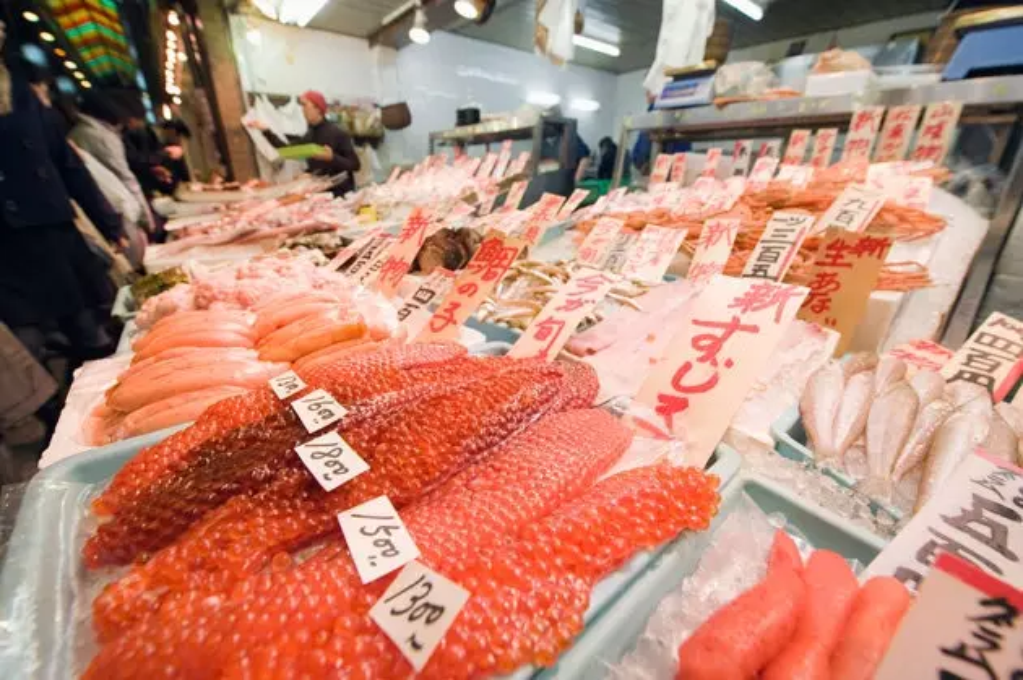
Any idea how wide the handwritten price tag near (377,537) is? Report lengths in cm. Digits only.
4.9
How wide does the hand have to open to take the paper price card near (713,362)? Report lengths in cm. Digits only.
10.8
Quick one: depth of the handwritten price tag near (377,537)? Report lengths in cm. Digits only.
42.7
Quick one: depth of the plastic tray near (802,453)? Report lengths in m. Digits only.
0.653
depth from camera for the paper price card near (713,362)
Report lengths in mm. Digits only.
619
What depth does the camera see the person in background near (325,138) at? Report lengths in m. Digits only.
3.293
